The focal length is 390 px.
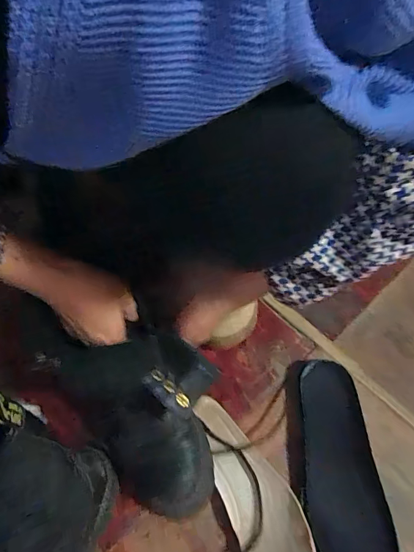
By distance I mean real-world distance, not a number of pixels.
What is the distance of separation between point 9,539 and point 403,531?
15.45 inches

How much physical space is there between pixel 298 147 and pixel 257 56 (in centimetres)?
19.9

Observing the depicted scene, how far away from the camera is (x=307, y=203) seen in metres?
0.32

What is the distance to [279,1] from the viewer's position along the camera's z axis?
117 millimetres

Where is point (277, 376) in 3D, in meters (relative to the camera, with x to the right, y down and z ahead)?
(0.092, 0.131, 0.497)

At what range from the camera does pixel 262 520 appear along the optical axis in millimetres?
395

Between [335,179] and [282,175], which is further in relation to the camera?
[282,175]

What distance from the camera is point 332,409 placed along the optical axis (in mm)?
453

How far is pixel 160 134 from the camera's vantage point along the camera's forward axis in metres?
0.16

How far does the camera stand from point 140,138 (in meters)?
0.16

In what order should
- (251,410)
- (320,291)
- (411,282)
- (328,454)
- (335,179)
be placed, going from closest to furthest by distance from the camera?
(335,179) → (320,291) → (328,454) → (251,410) → (411,282)

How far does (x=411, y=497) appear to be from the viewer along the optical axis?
0.43 m

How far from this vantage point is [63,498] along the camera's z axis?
333mm

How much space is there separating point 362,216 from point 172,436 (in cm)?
29.5

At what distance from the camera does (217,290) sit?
1.262 feet

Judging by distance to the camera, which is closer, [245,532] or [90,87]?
[90,87]

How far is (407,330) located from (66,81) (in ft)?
2.50

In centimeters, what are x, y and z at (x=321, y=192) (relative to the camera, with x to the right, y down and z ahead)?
(9.0, -6.4, 30.7)

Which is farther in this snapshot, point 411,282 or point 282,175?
point 411,282

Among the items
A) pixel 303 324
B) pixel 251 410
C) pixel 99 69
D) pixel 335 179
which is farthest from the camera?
pixel 303 324

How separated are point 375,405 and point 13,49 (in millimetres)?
491

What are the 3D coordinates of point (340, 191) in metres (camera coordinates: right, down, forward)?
(0.099, -0.063, 0.292)

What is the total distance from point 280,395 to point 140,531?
0.719 feet
